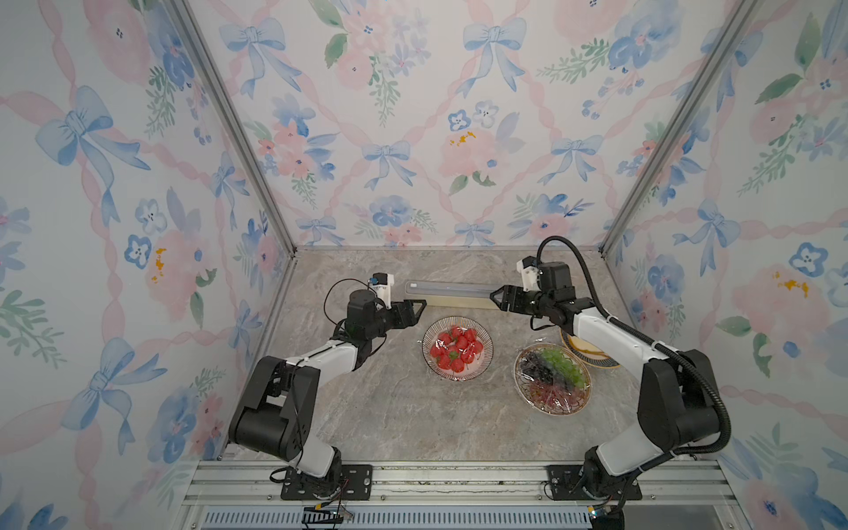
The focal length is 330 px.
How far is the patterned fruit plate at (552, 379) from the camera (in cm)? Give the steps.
Endpoints: (552, 342), (552, 416)
Physical size ~ 20.2 cm
Size in pixels = 416 - 342 = 74 px
Distance = focal length * physical size / size in pixels = 330 * 20.2 / 74 = 90.1 cm
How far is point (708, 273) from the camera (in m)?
0.816
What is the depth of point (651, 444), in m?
0.491
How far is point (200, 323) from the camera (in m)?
0.780
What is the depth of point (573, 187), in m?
1.077
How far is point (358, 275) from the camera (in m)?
1.154
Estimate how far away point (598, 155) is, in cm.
98.8
